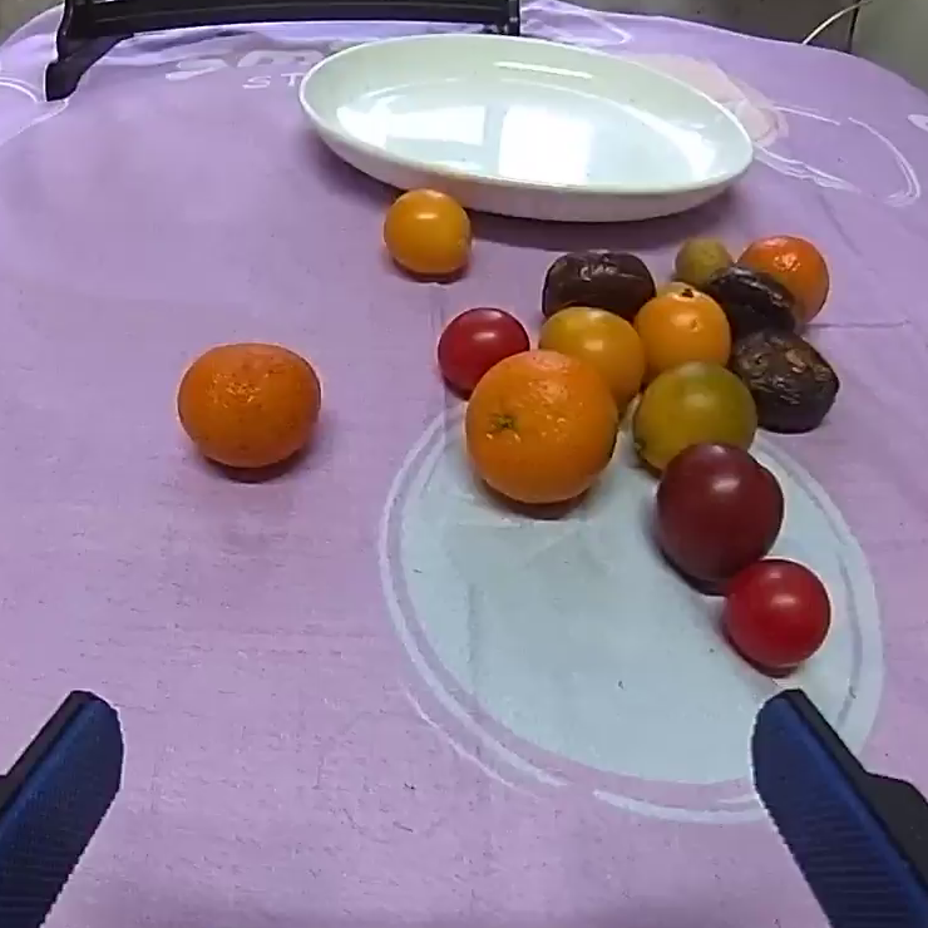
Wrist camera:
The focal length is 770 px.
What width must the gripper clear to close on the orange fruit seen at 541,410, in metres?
Looks like 0.044 m.
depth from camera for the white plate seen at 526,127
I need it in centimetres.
Estimated at 42.5 cm.
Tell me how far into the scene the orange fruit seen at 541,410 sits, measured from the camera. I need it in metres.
Maybe 0.215 m.
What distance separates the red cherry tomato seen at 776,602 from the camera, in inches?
Estimated at 7.5 in.
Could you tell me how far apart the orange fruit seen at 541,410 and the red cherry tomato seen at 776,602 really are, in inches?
That's roughly 3.3 in.
